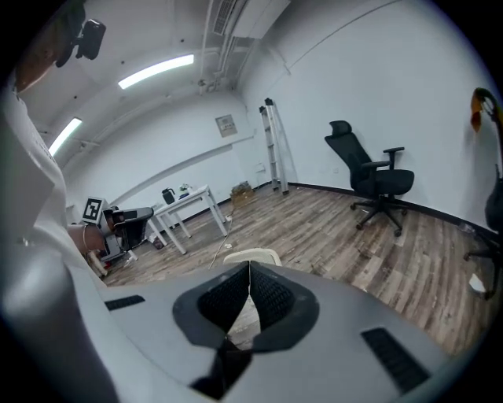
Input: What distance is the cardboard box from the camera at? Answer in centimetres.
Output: 308.8 centimetres.
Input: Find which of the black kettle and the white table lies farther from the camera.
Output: The white table.
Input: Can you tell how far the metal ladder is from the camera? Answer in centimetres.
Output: 195.4 centimetres.
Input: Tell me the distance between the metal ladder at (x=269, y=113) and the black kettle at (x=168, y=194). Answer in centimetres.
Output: 224.6 centimetres.
